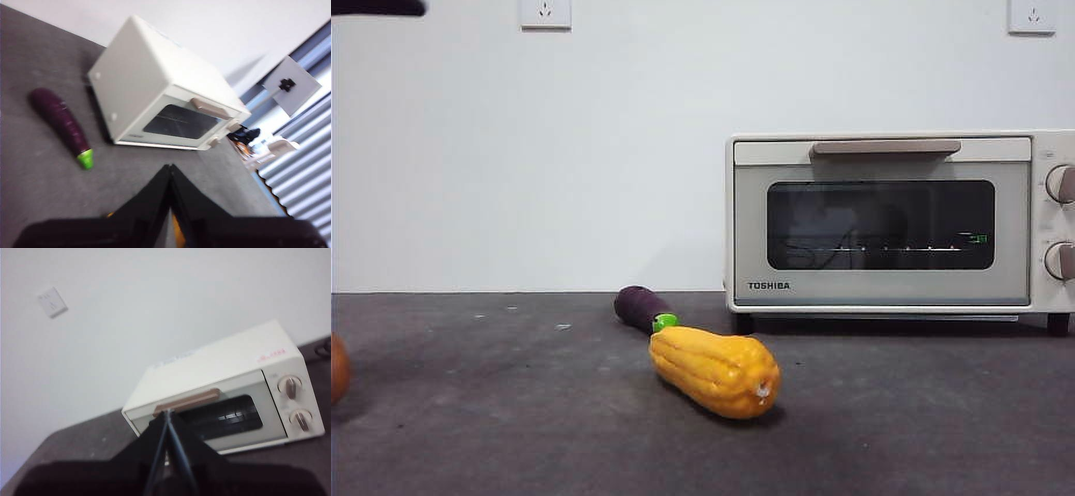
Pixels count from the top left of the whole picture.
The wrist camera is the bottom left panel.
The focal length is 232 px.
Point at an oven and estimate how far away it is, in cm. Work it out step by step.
Pixel: (233, 388)
Endpoints: (131, 426), (308, 375)
Apparent size = √((308 − 131)² + (426 − 375)²) = 184 px
Actual size ≈ 35.9 cm
Distance from the camera = focal length × actual size / apparent size = 232 × 35.9 / 184 = 45.3 cm
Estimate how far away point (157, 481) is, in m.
0.096
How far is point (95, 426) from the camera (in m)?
0.974
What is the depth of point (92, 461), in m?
0.057
